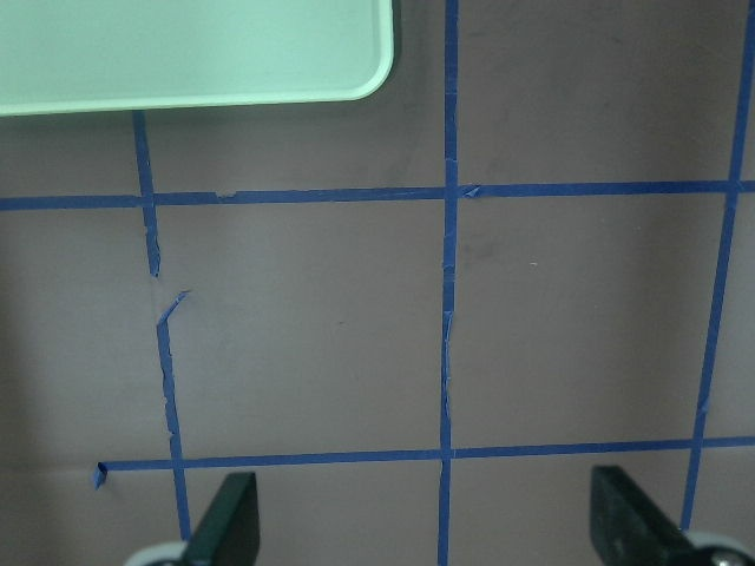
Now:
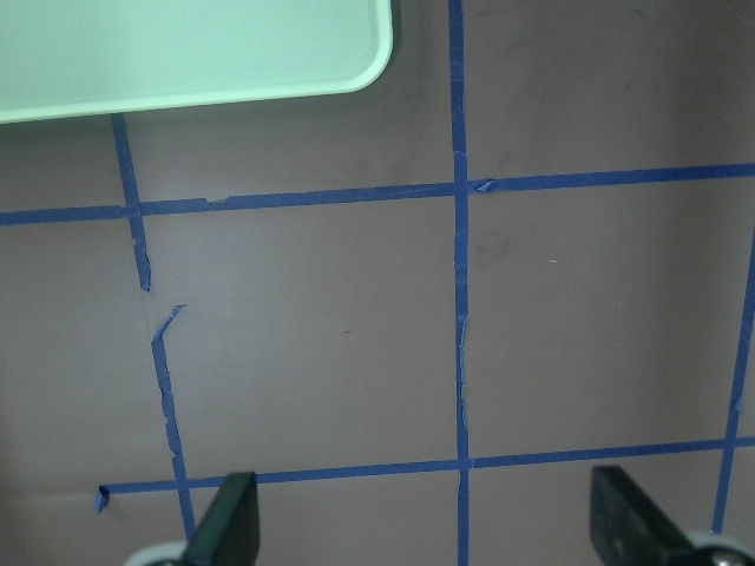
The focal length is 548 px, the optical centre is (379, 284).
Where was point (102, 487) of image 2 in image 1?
[101, 464]
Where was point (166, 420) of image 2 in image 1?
[166, 400]
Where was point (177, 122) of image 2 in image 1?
[193, 120]
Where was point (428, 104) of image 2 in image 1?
[424, 114]
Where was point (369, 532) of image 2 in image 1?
[354, 517]
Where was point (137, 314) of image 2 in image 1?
[145, 298]
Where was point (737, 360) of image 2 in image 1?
[704, 364]
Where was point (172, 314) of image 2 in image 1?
[178, 299]
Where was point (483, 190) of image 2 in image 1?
[471, 195]
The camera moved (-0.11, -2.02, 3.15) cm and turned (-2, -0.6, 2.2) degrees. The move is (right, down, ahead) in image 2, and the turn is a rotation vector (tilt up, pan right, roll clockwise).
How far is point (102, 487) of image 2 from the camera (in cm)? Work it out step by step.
In image 1: (101, 464)
Lens distortion: small
Without the rotation = (101, 464) rotated by (2, 0.6, -2.2) degrees = (118, 452)
Shift in y = 452 − 487 = -35 px
Pixels from centre = 452 − 284 = 168 px
Depth = (focal length × move down − pixels from centre × move ahead) ÷ shift = (548 × (-2.02) − 168 × 3.15) ÷ (-35) = (-1106.96 − 529.2) ÷ (-35) = -1636.16 ÷ (-35) = 46.7 cm
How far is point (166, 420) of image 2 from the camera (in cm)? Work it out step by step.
In image 1: (166, 400)
Lens distortion: small
Without the rotation = (166, 400) rotated by (2, 0.6, -2.2) degrees = (178, 388)
Shift in y = 388 − 420 = -32 px
Pixels from centre = 388 − 284 = 104 px
Depth = (focal length × move down − pixels from centre × move ahead) ÷ shift = (548 × (-2.02) − 104 × 3.15) ÷ (-32) = (-1106.96 − 327.6) ÷ (-32) = -1434.56 ÷ (-32) = 44.8 cm
